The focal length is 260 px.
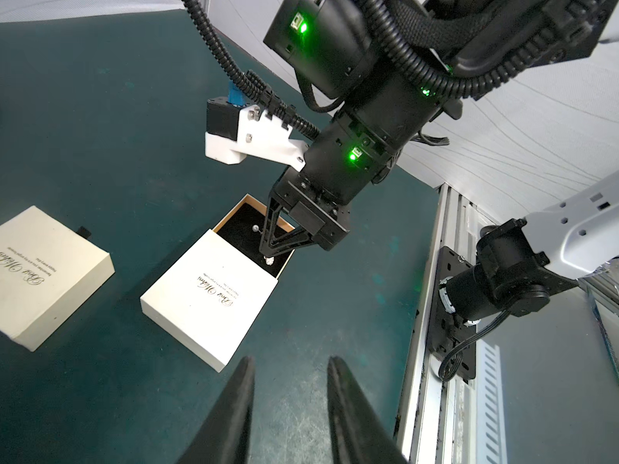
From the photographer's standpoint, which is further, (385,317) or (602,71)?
(602,71)

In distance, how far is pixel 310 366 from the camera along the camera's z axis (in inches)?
10.92

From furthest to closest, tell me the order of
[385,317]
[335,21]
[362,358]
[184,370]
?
[385,317] > [362,358] > [184,370] > [335,21]

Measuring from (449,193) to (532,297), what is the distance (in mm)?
333

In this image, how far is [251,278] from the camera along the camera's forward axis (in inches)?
10.22

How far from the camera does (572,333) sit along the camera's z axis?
504mm

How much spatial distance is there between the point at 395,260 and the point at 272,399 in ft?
0.849

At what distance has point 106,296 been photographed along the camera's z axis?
23.0 cm

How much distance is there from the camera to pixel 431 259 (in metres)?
0.453

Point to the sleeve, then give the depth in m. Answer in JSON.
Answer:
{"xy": [206, 290], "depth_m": 0.236}

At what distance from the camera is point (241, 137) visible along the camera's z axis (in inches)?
7.67

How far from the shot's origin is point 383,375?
30.8 cm

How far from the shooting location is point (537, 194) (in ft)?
1.826

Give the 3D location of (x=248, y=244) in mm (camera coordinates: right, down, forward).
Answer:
(-71, 13, 297)

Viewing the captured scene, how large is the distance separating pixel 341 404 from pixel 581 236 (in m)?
0.322

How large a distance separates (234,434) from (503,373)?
1.470 ft

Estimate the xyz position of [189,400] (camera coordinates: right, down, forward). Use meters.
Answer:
(-0.103, 0.133, 0.219)

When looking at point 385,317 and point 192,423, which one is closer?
point 192,423
